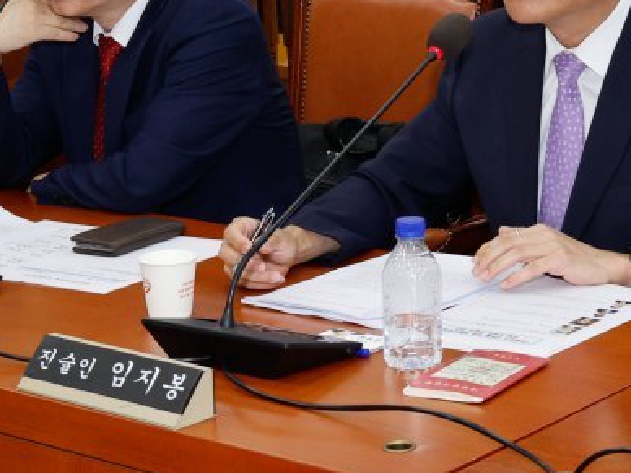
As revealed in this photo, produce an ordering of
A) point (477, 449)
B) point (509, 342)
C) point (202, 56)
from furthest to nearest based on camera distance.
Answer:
point (202, 56), point (509, 342), point (477, 449)

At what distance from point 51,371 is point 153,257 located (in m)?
0.20

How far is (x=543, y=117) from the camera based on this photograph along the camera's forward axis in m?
2.39

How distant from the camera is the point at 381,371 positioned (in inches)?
71.7

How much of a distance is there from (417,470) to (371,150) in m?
1.48

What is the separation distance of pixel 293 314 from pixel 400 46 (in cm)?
110

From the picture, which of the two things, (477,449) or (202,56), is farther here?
(202,56)

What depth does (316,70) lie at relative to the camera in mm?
3184

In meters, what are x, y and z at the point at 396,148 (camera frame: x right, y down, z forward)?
(0.11, -0.12, 2.49)

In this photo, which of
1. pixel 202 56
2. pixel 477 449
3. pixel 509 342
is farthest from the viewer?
pixel 202 56

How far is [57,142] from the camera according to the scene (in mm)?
2985

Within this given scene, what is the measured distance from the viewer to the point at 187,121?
274 centimetres

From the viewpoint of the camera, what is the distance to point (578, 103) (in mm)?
2354

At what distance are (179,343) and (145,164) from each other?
87 centimetres

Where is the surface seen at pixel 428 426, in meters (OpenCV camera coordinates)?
(0.10, 0.18, 1.64)

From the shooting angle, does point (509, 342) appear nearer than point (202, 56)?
Yes

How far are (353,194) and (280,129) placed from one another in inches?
20.7

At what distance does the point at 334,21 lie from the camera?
314cm

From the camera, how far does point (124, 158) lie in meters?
2.70

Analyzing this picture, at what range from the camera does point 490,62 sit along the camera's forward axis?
2.44 m

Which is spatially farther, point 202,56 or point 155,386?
point 202,56

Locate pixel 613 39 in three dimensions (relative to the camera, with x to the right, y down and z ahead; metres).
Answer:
(0.40, -0.26, 2.32)

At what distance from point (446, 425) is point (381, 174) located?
862 mm
